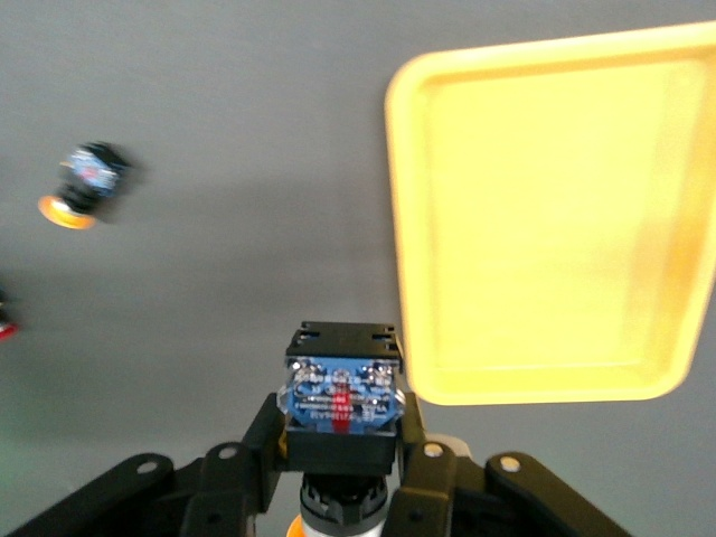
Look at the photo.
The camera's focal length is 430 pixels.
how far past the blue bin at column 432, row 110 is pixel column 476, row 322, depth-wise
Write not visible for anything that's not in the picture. not visible
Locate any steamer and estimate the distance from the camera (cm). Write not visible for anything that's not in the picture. not visible
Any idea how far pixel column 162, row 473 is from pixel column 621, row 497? 61.4 cm
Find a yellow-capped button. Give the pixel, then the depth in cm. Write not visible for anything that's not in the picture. column 340, row 397, 12.7 cm
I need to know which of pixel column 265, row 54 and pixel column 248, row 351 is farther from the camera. Pixel column 248, row 351
